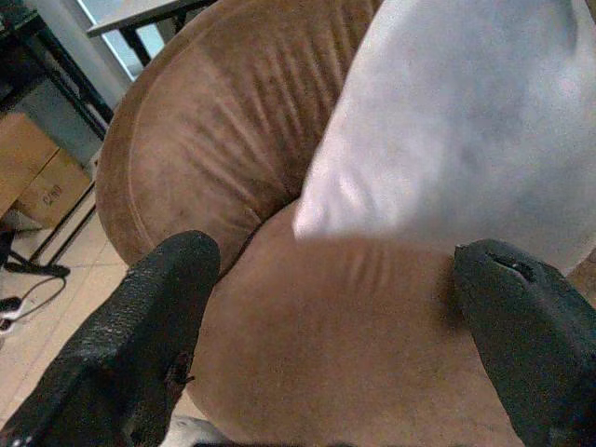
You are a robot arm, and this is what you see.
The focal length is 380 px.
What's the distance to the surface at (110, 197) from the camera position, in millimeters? Its depth is about 598 millimeters.
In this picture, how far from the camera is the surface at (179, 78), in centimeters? Roughly 64.4 centimeters from the viewpoint.
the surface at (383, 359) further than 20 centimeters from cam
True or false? true
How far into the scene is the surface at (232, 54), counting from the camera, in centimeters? Close to 65.5 centimeters.
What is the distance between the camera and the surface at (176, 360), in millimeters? It's roughly 74 millimeters from the lens.
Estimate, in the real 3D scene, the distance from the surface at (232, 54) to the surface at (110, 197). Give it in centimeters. Close to 31.8 centimeters.
